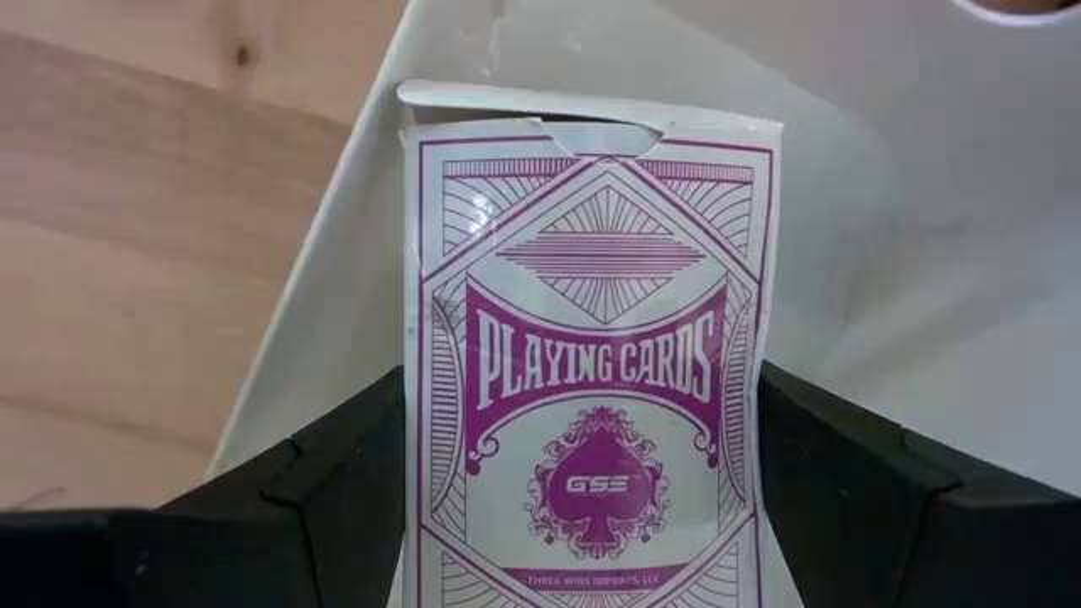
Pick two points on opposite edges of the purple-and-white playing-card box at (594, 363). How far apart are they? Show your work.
Actual size ~ 5.7 cm
Edges: (408, 362), (760, 364)
Apparent size = sqrt((760 - 408)**2 + (364 - 362)**2) = 352 px
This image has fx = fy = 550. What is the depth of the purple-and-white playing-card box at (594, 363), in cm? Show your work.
Depth = focal length * actual size / apparent size = 550 * 5.7 / 352 = 8.9 cm
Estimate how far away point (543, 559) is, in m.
0.09
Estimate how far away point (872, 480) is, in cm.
6.7
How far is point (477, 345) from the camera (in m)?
0.09
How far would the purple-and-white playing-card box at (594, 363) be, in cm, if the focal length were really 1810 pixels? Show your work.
Depth = focal length * actual size / apparent size = 1810 * 5.7 / 352 = 29.3 cm
